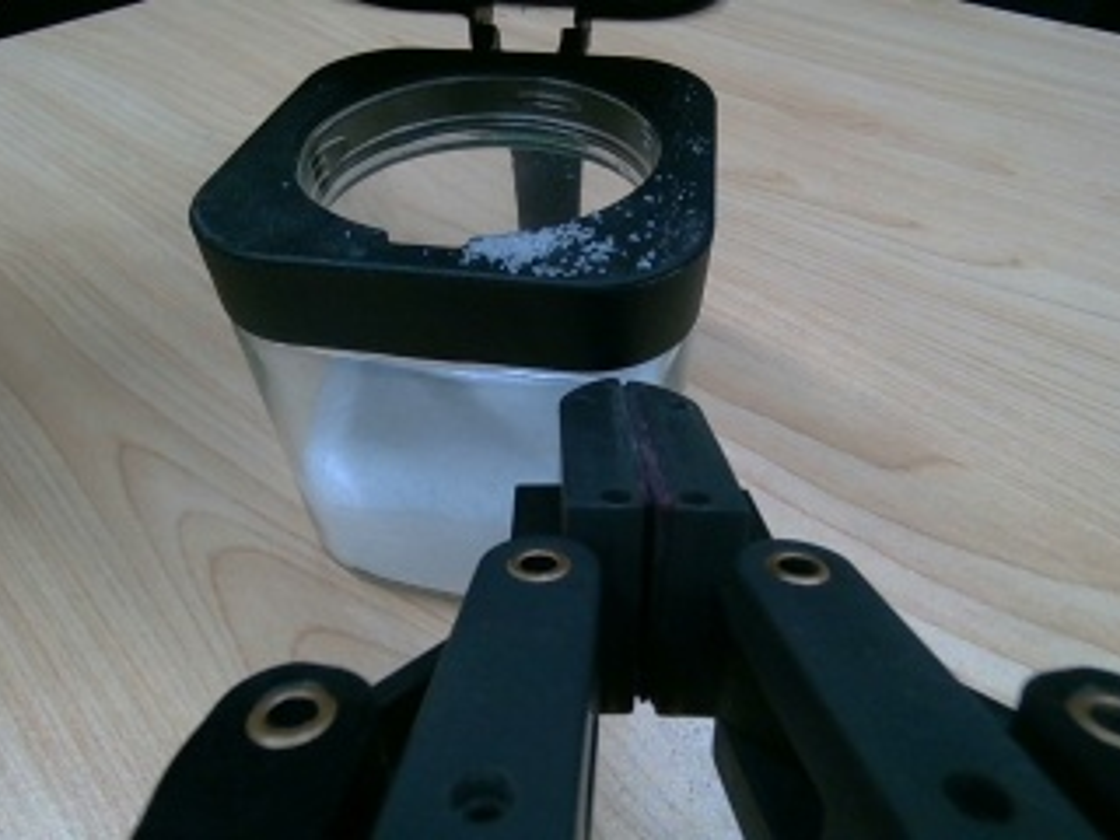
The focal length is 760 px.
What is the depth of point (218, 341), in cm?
21.3
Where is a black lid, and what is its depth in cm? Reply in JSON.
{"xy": [327, 288], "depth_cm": 9.7}
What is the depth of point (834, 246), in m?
0.244
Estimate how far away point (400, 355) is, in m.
0.103
